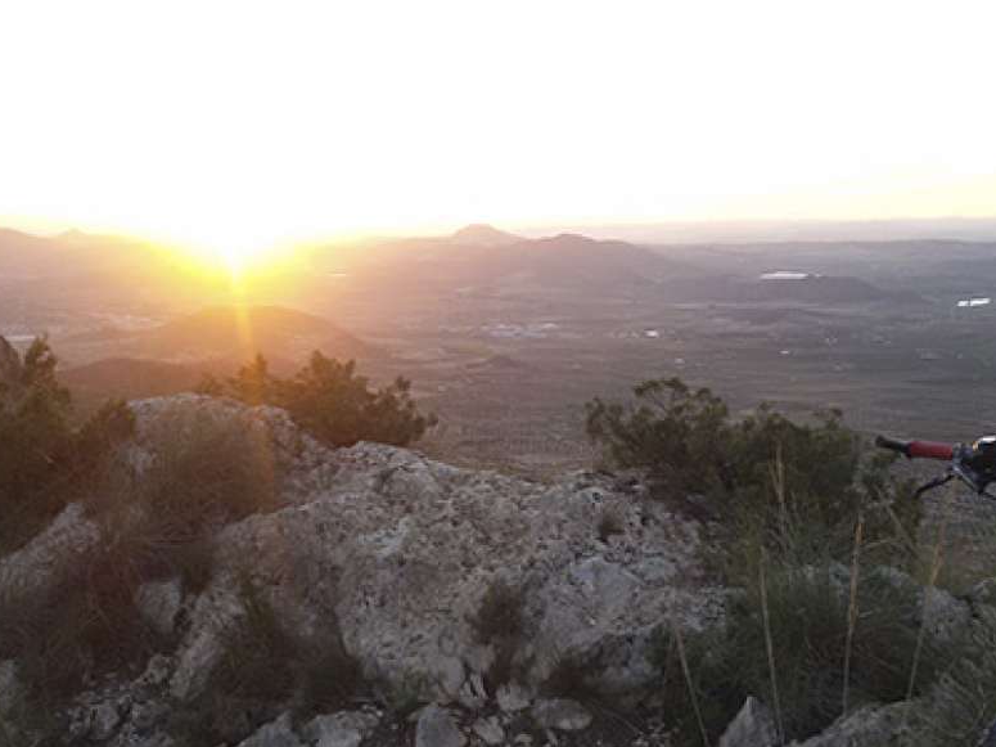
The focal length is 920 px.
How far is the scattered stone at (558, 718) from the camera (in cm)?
444.1
